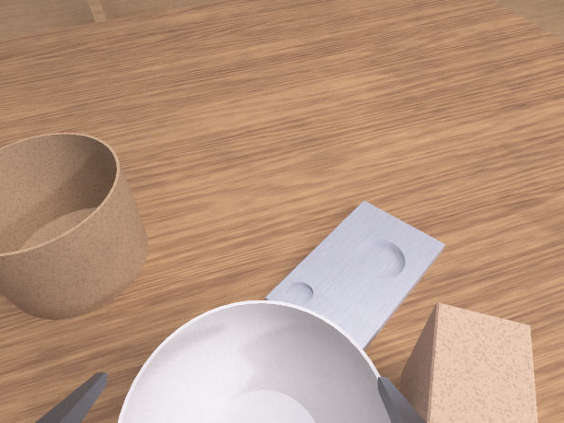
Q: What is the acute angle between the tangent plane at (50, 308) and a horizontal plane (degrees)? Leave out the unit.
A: 87
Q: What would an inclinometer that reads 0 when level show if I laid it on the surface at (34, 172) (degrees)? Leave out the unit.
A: 88
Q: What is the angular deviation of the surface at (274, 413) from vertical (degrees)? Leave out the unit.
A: 90
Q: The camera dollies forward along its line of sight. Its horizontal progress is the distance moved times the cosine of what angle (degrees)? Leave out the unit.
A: 47
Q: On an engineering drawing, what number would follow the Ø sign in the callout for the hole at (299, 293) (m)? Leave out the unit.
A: 0.016
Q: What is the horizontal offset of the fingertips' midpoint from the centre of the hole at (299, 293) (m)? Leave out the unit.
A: 0.082
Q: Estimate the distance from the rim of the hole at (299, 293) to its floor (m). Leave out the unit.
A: 0.004
